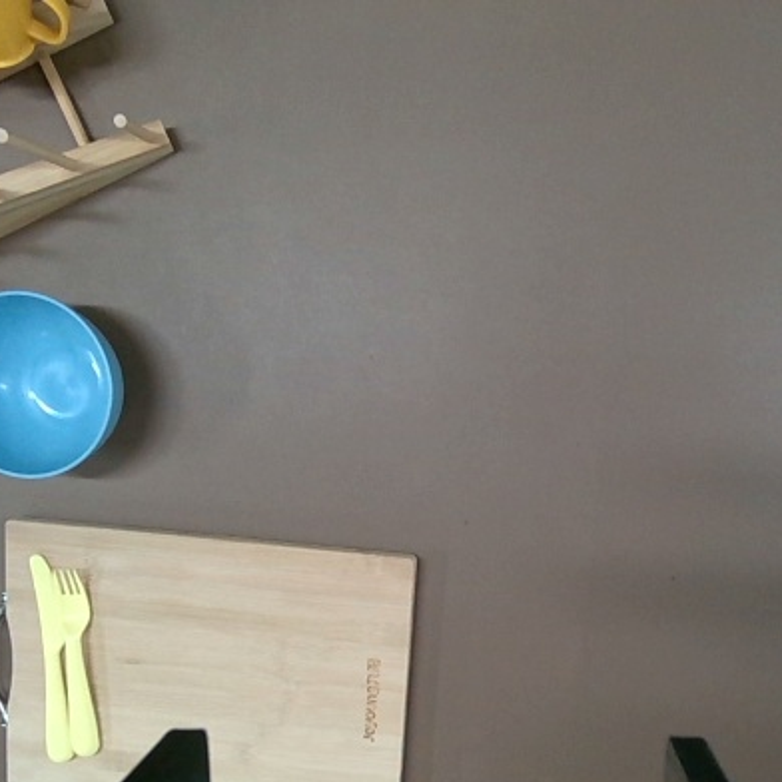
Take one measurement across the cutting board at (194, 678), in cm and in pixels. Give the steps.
Actual size ≈ 32.5 cm
Edge pixels: (12, 661), (405, 698)
Apparent size = √((405 - 12)² + (698 - 661)²) = 395 px
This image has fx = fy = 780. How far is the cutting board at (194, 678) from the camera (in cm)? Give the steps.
Depth = focal length · actual size / apparent size = 780 · 32.5 / 395 = 64.2 cm
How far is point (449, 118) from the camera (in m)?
0.569
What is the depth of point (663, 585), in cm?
60.9
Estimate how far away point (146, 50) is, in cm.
57.2
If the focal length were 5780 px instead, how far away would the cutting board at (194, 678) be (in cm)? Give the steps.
Depth = focal length · actual size / apparent size = 5780 · 32.5 / 395 = 475.6 cm
